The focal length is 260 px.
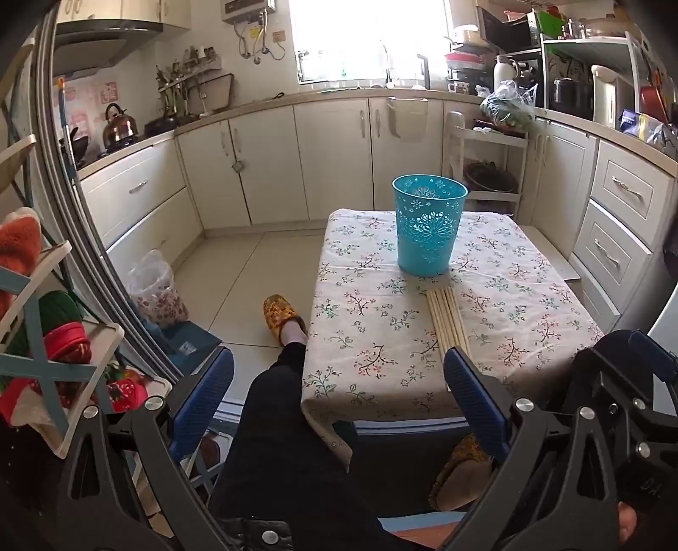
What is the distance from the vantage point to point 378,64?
4.370ft

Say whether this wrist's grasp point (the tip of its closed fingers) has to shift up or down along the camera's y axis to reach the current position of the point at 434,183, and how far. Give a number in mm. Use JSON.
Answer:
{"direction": "up", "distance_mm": 211}

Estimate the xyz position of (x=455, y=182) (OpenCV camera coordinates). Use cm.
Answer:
(21.6, -17.0, 42.5)

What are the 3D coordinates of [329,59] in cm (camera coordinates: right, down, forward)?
(-5.9, -148.3, 133.5)

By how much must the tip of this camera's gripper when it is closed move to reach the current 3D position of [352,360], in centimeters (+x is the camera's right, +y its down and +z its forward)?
(2.0, 7.7, 20.1)

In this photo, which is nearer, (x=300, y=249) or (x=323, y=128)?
(x=323, y=128)

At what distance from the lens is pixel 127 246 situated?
915 mm

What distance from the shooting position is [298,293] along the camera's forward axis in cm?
111.8

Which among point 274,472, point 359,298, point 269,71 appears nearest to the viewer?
point 274,472

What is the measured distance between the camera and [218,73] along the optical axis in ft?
4.357

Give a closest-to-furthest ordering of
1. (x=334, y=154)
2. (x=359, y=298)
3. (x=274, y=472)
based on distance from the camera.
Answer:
(x=274, y=472), (x=359, y=298), (x=334, y=154)

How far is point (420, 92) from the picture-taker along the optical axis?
98.6 cm

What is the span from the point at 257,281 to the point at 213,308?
0.818 ft

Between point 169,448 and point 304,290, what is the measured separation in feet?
3.549

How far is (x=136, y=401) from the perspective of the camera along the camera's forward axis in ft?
1.064

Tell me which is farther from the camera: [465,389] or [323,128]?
[323,128]

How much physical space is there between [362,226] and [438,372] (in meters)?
0.410

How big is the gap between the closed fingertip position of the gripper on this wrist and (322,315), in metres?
0.275

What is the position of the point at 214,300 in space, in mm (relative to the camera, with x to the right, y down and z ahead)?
(-572, 117, 1118)

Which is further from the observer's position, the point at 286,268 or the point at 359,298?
the point at 286,268

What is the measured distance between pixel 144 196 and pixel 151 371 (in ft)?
3.077

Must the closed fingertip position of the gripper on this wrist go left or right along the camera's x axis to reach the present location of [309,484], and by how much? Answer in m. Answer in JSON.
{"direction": "left", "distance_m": 0.030}

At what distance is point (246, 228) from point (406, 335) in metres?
1.424

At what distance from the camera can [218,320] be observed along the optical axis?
1.018 metres

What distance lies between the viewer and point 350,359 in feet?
1.090

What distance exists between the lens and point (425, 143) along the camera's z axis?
1.145 meters

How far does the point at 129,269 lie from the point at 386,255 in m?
1.142
